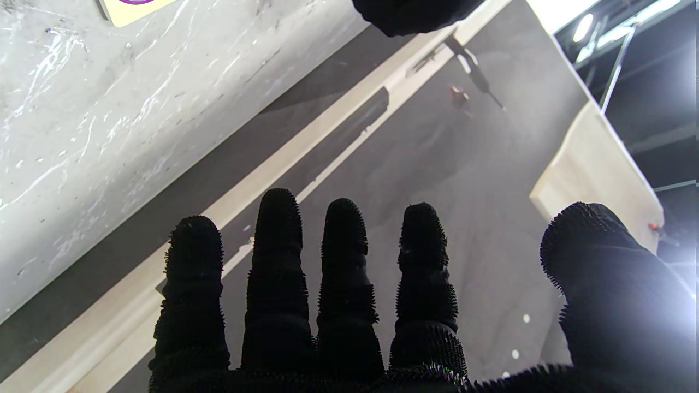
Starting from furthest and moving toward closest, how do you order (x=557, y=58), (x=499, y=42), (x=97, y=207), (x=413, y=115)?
(x=557, y=58) > (x=499, y=42) > (x=413, y=115) > (x=97, y=207)

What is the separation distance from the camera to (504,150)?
804mm

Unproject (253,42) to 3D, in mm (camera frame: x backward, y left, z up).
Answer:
(-336, 104, 178)

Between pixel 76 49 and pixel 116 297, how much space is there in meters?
0.359

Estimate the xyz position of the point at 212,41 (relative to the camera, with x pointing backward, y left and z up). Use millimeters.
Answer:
(-276, 123, 148)

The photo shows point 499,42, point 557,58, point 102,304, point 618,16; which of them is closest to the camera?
point 102,304

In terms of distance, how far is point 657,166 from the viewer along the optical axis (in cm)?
285.7

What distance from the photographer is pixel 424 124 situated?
72.1 centimetres

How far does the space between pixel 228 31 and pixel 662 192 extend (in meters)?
4.045

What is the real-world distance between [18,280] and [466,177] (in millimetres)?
791

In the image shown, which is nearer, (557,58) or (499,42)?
(499,42)

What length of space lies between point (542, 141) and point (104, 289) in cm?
106.0

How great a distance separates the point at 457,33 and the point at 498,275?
0.650m

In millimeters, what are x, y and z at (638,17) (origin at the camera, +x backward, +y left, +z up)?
(-2598, -2620, 1626)

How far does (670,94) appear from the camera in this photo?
2803mm

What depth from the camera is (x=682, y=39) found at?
274.5 cm

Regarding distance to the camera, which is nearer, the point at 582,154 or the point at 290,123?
the point at 290,123

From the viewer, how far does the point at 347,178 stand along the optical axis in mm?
619

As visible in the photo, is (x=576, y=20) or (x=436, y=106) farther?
(x=576, y=20)

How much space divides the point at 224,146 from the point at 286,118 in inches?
5.29

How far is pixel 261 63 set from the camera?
1.308 ft

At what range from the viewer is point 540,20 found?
3.128 ft

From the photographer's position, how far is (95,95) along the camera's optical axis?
21.4 centimetres
